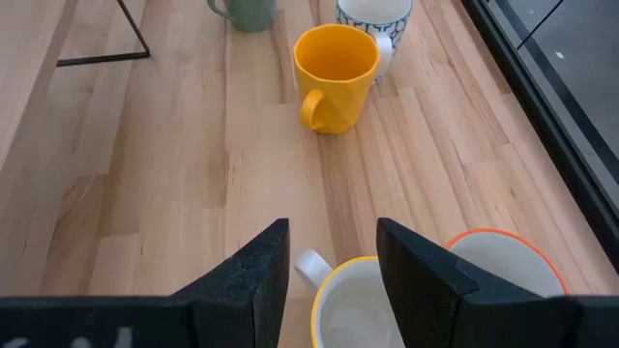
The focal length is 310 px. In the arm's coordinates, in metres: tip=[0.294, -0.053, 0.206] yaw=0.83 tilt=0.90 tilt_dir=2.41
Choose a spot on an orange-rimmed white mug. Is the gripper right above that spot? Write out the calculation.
Orange-rimmed white mug: at (495, 249)
Spot straight below the gripper: (328, 291)
Offset right in the image ≈ 0.125 m
Offset up in the image ≈ 0.031 m
Image right, in the arm's axes = (cos(yaw), sin(yaw)) = (cos(0.83), sin(0.83)) = (0.675, 0.738)
Image up, in the arm's axes = (-sin(yaw), cos(yaw)) = (-0.738, 0.675)
Move = offset right × image right + offset up × image up = 0.125 × (0.675, 0.738) + 0.031 × (-0.738, 0.675) = (0.061, 0.113) m
New position = tip + move = (0.294, -0.053) + (0.061, 0.113) = (0.355, 0.060) m
Length of the move = √(0.061² + 0.113²) = 0.128 m
Lined up (within 0.02 m)? 0.128 ≥ 0.02, so no
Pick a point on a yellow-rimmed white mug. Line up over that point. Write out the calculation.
Yellow-rimmed white mug: at (353, 319)
Spot straight below the gripper: (328, 291)
Offset right in the image ≈ 0.023 m
Offset up in the image ≈ -0.009 m
Image right, in the arm's axes = (cos(yaw), sin(yaw)) = (cos(0.83), sin(0.83)) = (0.675, 0.738)
Image up, in the arm's axes = (-sin(yaw), cos(yaw)) = (-0.738, 0.675)
Move = offset right × image right + offset up × image up = 0.023 × (0.675, 0.738) + (-0.009) × (-0.738, 0.675) = (0.022, 0.011) m
New position = tip + move = (0.294, -0.053) + (0.022, 0.011) = (0.316, -0.042) m
Length of the move = √(0.022² + 0.011²) = 0.025 m
Lined up before the move (within 0.02 m)? 0.025 ≥ 0.02, so no
